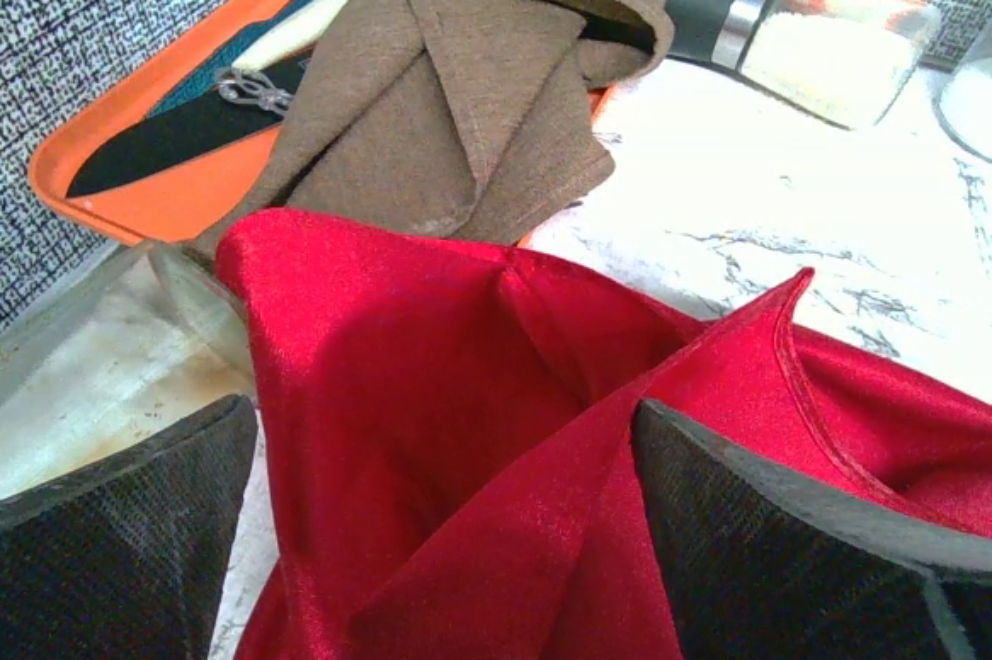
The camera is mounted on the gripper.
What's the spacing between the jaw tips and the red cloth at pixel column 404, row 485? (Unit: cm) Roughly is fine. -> 6
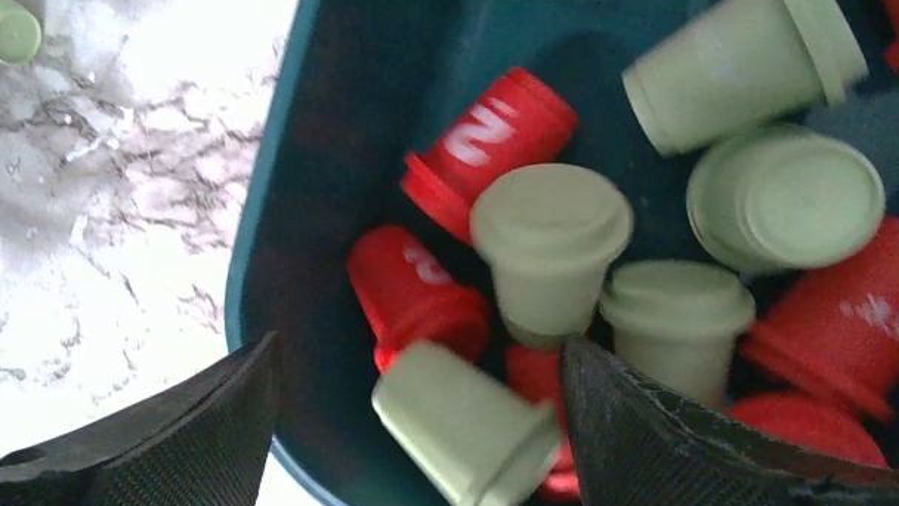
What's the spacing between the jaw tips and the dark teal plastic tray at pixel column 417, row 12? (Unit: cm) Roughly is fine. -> 9
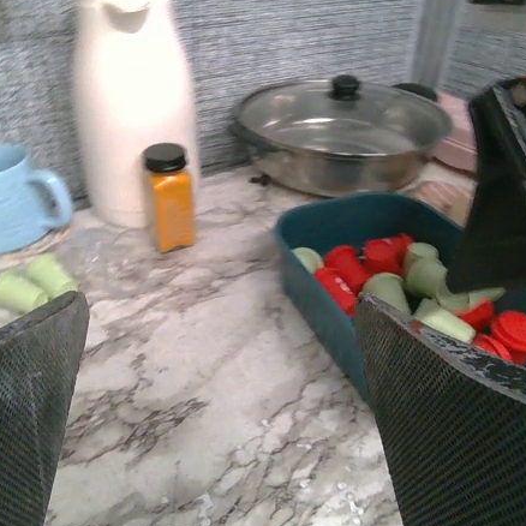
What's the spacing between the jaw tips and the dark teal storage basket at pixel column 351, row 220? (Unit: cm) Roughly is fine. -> 36
